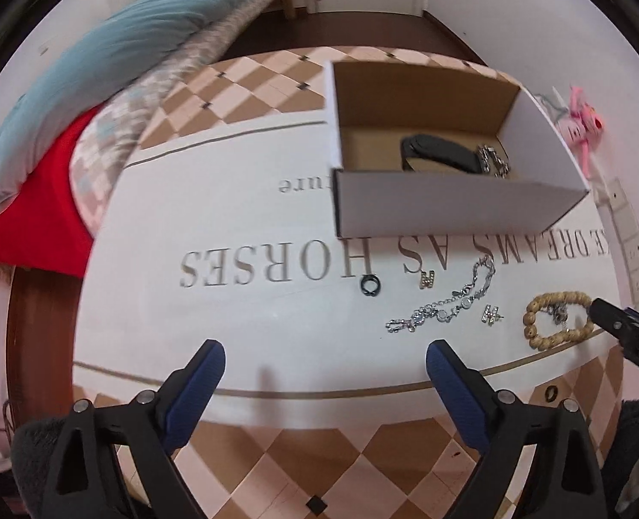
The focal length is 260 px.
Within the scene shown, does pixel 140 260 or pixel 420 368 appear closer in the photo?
pixel 420 368

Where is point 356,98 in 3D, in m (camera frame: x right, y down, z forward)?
(0.030, -0.134, 0.188)

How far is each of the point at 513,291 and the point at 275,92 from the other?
30.3 centimetres

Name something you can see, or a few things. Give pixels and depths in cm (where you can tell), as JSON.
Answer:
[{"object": "teal blanket", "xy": [109, 63]}, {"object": "white printed cloth", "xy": [246, 216], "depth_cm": 19.3}, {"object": "wooden bead bracelet", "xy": [532, 334]}, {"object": "black band", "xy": [442, 152]}, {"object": "black ring", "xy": [371, 286]}, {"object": "open white cardboard box", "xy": [451, 204], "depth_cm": 13.4}]

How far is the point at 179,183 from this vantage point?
21.6 cm

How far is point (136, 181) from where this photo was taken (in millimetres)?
227

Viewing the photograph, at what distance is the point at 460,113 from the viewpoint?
0.19 metres

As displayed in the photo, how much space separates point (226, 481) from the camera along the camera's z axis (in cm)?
12.3

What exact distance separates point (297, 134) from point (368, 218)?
12.3 cm

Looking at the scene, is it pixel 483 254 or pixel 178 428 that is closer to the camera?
pixel 178 428

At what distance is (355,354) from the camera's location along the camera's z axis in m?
0.15

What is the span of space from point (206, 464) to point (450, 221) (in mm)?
235

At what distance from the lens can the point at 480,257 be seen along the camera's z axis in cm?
16.5

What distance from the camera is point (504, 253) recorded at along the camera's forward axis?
0.16 meters

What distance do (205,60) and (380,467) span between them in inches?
26.72

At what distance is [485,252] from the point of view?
0.17 m

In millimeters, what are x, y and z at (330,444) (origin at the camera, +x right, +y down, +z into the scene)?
(6, 112, 131)

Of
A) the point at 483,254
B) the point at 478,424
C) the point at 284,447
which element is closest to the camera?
the point at 478,424
